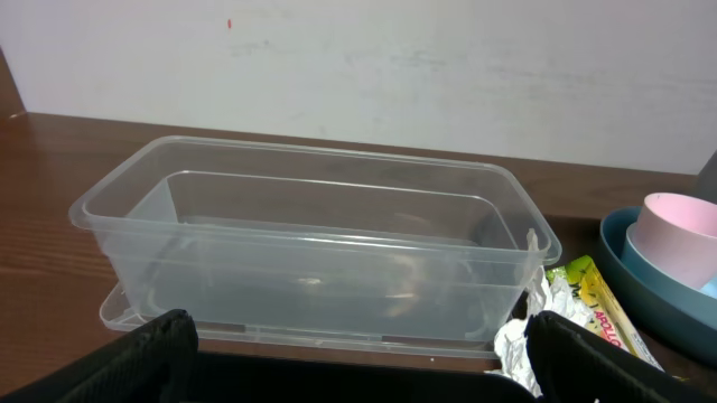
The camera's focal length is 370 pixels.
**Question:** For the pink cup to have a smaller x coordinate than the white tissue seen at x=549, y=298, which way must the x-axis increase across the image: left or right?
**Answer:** left

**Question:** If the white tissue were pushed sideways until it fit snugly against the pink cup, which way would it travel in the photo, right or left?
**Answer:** right

